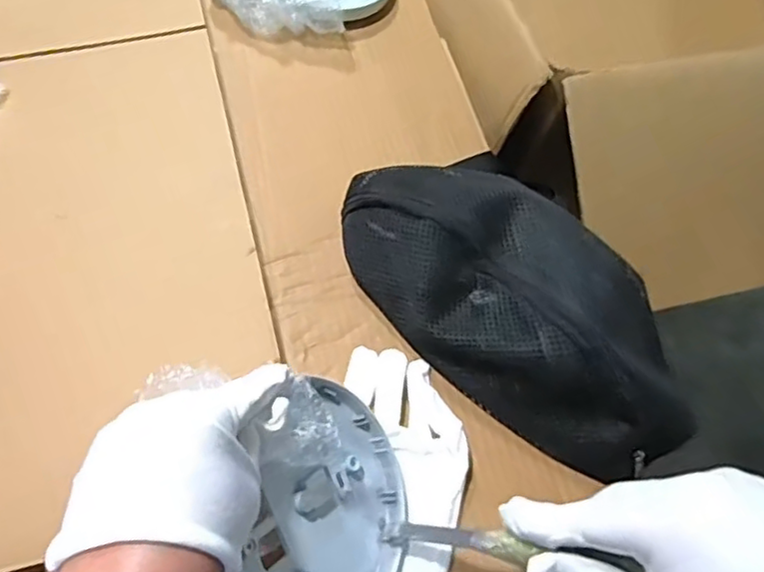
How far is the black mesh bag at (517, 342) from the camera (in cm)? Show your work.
Opposite edges: (364, 172), (680, 446)
True span: about 30.1 cm
Span in the image = sqrt((680 - 364)^2 + (446 - 172)^2) = 418 px
Focal length: about 640 px
Distance from the camera = focal length * true span / span in the image = 640 * 30.1 / 418 = 46.1 cm
